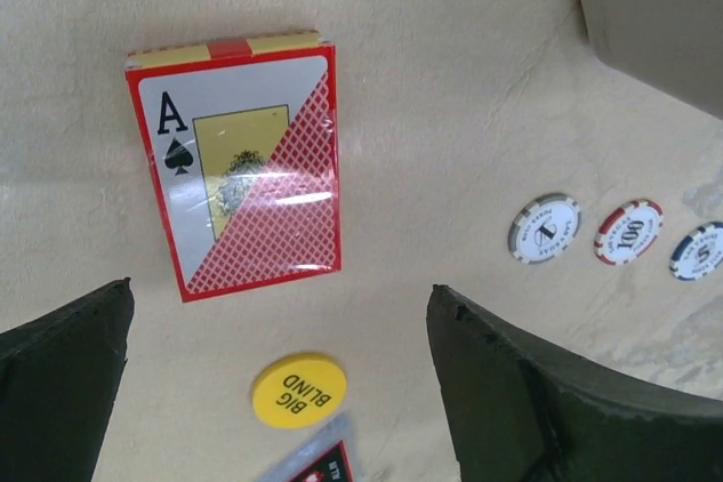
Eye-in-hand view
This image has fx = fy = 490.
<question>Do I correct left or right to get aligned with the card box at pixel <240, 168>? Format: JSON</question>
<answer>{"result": "left"}</answer>
